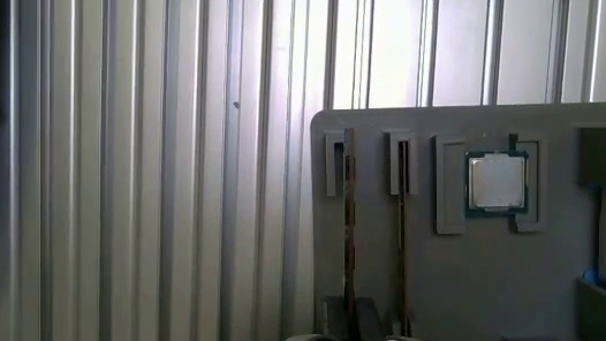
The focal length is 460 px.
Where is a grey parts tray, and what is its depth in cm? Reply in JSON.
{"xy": [491, 280], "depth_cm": 27.6}
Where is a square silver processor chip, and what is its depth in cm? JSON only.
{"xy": [495, 188], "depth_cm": 26.1}
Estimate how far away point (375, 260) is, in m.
0.277
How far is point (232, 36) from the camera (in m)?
0.277
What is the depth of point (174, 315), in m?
0.291
